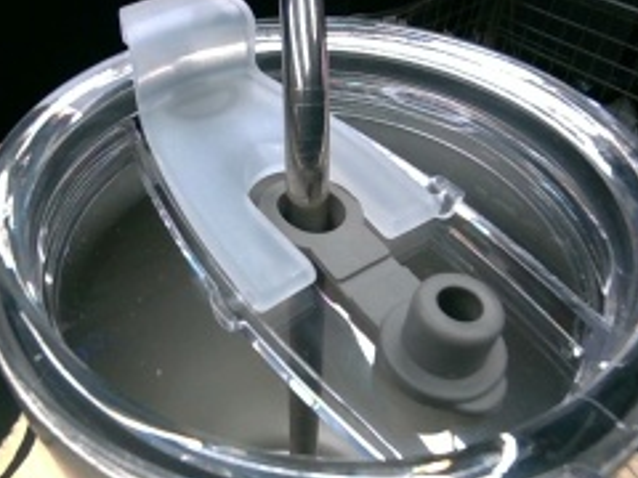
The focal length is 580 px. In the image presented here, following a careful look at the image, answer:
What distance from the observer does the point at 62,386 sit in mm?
59

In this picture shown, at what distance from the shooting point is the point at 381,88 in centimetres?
12.2

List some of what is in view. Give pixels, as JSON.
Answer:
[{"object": "clear lid", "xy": [333, 274]}]

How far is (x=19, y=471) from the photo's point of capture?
0.952 ft

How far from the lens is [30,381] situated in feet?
0.195
